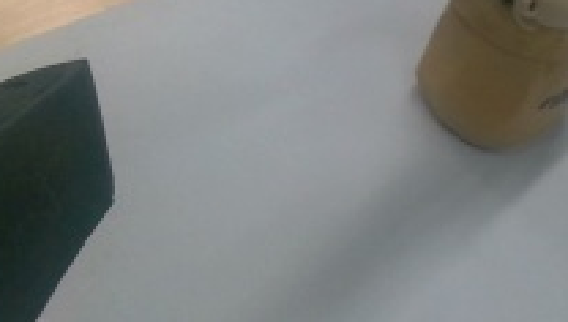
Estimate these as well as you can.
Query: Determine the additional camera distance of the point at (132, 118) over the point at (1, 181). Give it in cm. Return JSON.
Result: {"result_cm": 21.5}
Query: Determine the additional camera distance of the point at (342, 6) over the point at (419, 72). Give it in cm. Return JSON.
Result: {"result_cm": 5.2}
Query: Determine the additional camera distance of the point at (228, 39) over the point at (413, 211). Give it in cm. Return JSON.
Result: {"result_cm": 6.0}
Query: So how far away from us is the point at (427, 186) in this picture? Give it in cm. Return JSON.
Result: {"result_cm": 26.6}
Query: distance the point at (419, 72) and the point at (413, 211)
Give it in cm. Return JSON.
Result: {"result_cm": 7.3}
